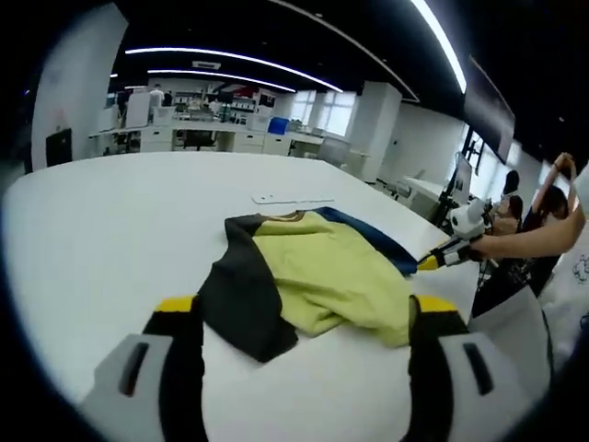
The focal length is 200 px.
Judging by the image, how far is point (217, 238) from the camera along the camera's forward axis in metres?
0.355

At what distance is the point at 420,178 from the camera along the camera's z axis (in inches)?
123.38

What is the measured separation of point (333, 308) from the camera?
0.253 m

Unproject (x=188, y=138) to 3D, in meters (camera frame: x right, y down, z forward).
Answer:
(-1.945, -1.303, 2.685)

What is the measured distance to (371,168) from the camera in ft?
14.894

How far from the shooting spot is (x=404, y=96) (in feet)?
13.448

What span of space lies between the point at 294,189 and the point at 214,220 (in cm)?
36.1

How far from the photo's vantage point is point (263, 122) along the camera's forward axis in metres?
2.416

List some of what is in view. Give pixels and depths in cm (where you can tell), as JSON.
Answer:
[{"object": "table", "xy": [111, 221]}, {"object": "garment", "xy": [313, 281], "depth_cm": 29.6}]

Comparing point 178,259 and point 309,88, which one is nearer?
point 178,259

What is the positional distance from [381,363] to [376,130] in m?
4.732

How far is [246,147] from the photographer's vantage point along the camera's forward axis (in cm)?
231.2

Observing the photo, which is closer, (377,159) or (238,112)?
(377,159)

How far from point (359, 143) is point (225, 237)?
186.78 inches

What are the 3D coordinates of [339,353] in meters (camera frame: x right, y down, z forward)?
(0.047, 0.180, 0.206)

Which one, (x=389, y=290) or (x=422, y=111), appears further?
(x=422, y=111)

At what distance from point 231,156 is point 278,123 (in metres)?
1.947

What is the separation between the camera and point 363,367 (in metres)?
0.187
